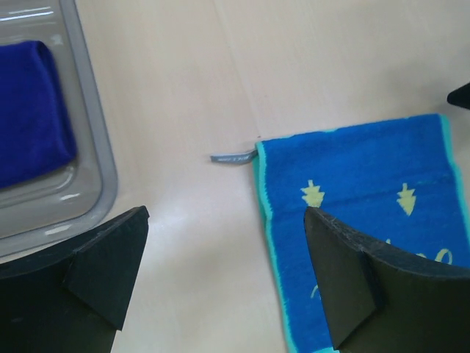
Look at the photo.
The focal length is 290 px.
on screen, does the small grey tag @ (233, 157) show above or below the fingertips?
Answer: The small grey tag @ (233, 157) appears above the fingertips in the image.
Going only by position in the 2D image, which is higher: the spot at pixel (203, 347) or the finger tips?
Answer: The finger tips are higher in the 2D image.
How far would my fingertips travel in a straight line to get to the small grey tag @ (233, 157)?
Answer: Distance is 190 mm.
